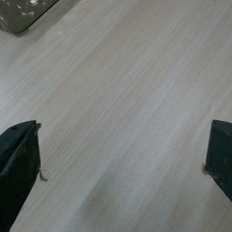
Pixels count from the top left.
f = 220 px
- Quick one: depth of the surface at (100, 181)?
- around 13.2 cm
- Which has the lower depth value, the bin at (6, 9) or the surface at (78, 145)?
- the surface at (78, 145)
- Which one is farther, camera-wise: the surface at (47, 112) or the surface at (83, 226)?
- the surface at (47, 112)
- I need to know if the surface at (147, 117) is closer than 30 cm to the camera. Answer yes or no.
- yes
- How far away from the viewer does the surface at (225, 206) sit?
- around 11.3 cm
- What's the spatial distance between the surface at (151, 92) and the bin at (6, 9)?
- around 16.5 cm
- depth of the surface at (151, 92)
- around 15.8 cm
